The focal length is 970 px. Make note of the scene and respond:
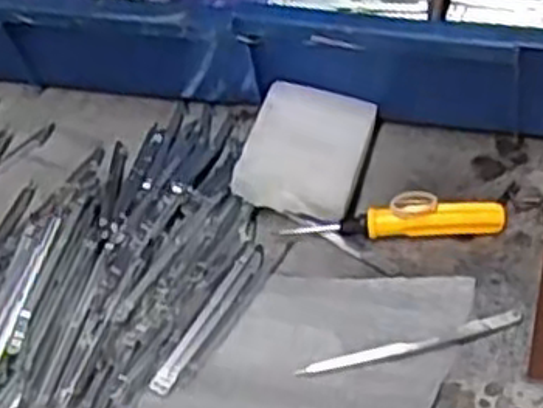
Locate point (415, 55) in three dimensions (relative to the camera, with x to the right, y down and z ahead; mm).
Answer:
(72, -75, 484)

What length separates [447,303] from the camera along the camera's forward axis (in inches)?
17.87

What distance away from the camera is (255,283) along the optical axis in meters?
0.48

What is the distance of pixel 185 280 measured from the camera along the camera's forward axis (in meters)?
0.48

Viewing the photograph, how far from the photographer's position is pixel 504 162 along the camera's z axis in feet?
1.69

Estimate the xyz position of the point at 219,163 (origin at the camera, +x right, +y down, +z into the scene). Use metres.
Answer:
(-0.028, -0.022, 0.540)

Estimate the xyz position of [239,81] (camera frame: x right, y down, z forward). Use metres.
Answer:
(-0.017, -0.068, 0.551)

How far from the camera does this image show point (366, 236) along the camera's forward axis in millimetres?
487

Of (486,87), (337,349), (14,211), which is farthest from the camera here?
(14,211)

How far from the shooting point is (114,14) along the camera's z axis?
52.9cm

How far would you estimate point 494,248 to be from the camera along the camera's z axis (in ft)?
1.56

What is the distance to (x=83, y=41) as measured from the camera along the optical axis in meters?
0.56

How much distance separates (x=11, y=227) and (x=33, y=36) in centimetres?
11.2

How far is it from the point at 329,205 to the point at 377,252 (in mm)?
34

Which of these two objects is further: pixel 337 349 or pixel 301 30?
pixel 301 30

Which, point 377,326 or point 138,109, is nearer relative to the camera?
point 377,326

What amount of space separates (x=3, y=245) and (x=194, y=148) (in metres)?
0.11

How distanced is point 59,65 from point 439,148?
228 mm

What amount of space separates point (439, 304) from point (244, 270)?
9.9 centimetres

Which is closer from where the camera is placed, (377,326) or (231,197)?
(377,326)

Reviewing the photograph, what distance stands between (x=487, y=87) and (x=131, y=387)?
0.750 ft

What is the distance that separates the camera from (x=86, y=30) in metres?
0.54

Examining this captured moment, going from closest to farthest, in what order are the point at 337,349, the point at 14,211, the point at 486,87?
1. the point at 337,349
2. the point at 486,87
3. the point at 14,211
